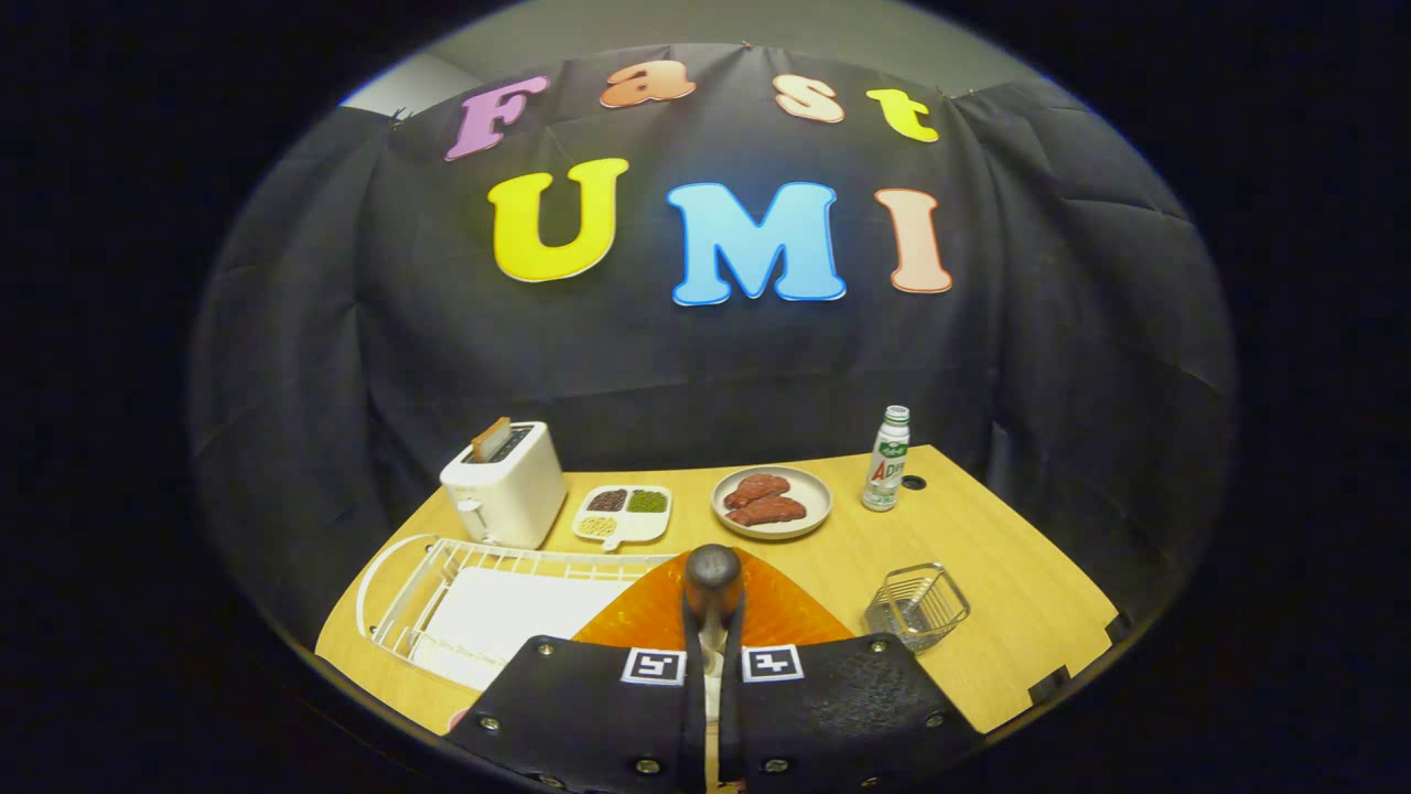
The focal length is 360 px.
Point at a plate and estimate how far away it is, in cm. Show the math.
Position in the image: (806, 492)
Edges: (712, 502), (831, 502)
Apparent size = 831 - 712 = 119 px
True size ~ 19.9 cm
Depth = focal length * true size / apparent size = 360 * 19.9 / 119 = 60.2 cm
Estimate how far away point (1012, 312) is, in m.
0.688
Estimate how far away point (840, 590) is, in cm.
37.9
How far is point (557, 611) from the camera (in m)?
0.344
